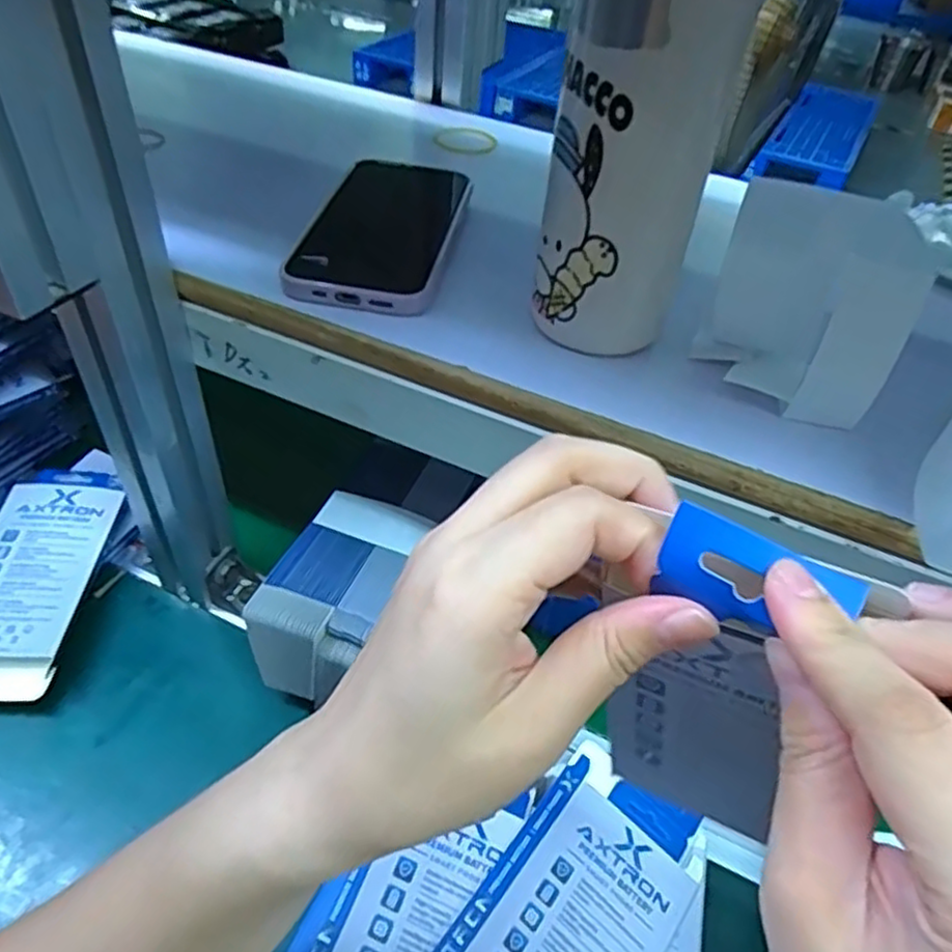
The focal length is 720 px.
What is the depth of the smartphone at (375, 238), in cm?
39.1
